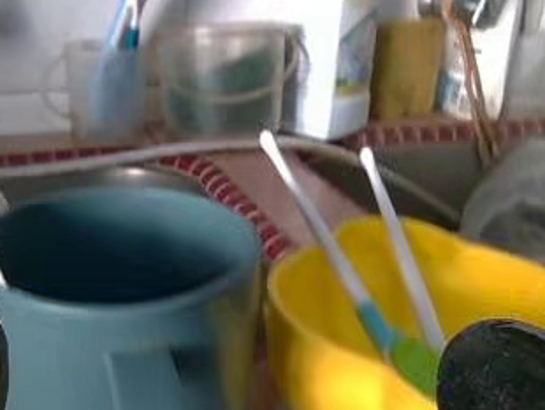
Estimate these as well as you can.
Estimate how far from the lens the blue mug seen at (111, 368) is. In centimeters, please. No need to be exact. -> approximately 15 centimeters
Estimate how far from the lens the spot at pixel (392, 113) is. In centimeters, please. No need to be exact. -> approximately 72 centimeters
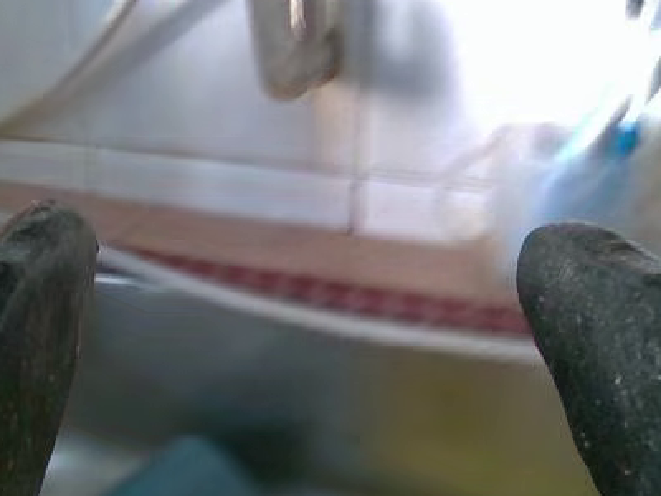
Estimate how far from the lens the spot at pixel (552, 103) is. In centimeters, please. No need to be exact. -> approximately 36 centimeters
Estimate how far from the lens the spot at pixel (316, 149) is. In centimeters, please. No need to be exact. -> approximately 40 centimeters
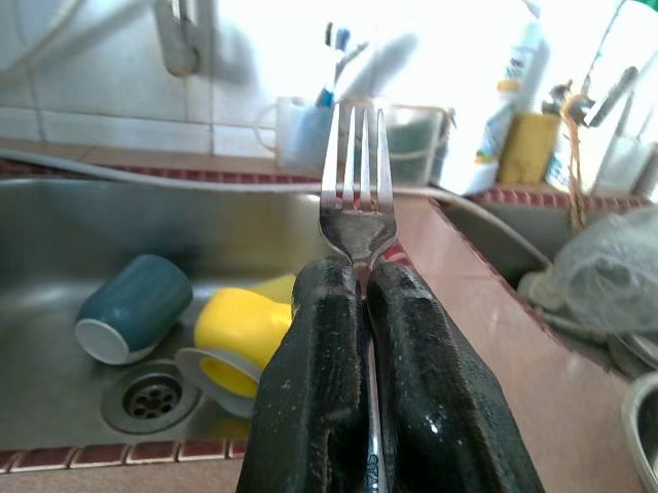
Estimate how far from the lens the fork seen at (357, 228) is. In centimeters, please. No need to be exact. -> approximately 13 centimeters
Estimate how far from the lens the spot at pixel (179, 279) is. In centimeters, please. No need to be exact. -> approximately 43 centimeters
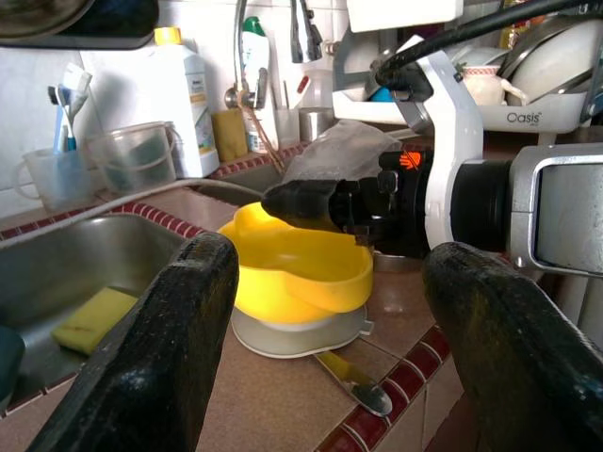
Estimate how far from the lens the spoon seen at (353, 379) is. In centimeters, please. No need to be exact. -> approximately 21 centimeters
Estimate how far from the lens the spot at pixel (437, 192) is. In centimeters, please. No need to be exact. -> approximately 18 centimeters
